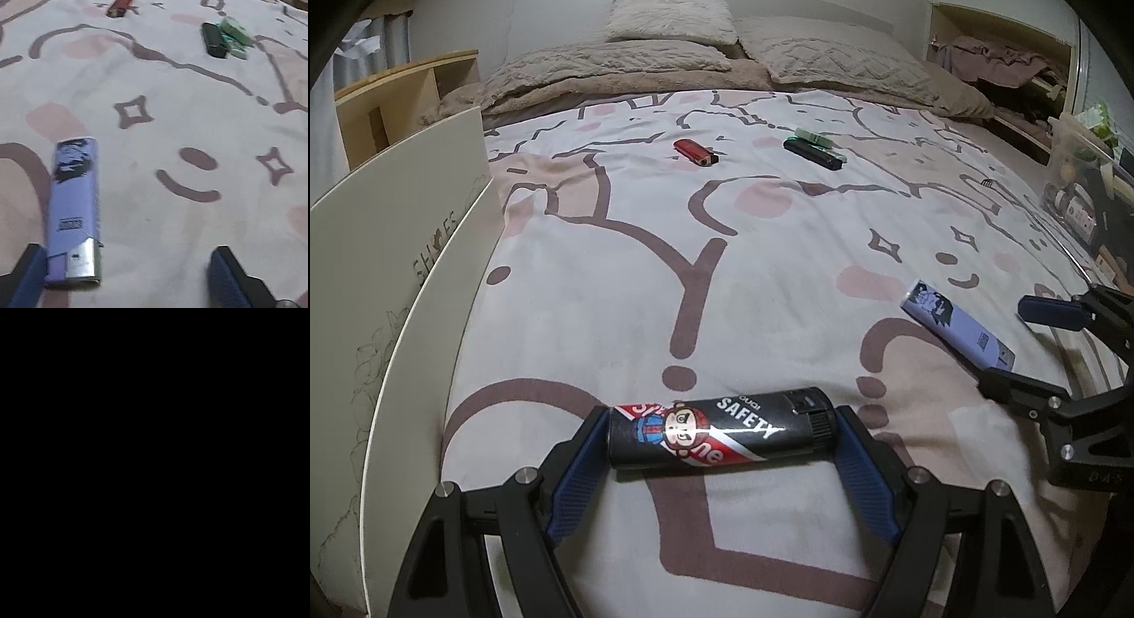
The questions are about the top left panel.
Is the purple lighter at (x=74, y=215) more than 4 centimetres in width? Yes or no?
no

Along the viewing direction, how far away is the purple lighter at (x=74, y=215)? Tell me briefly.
The camera is 12 centimetres from the purple lighter at (x=74, y=215).

